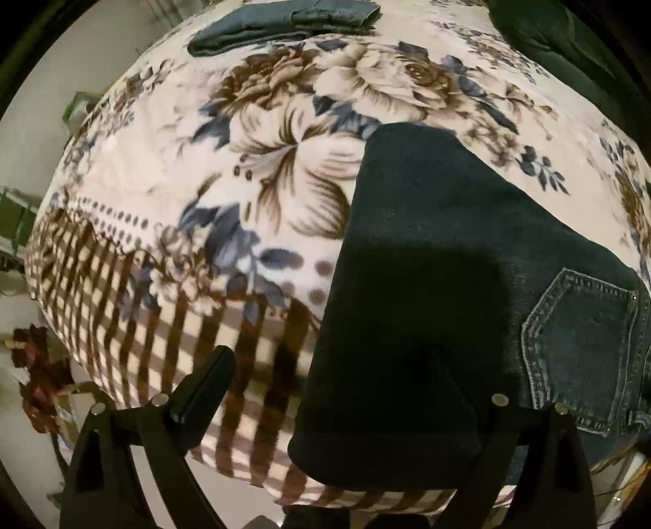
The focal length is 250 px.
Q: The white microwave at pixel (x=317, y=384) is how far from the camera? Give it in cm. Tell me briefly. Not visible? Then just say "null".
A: null
Q: What's the depth to the flowered blanket at pixel (x=264, y=162)? Give it in cm. Tell me briefly. Not visible? Then just say "null".
A: 20.5 centimeters from the camera.
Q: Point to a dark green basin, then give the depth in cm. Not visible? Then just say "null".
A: null
Q: In this picture, how far from the camera is the spot at (x=458, y=175)? Give it in cm. Tell me briefly.
A: About 17.3 centimeters.
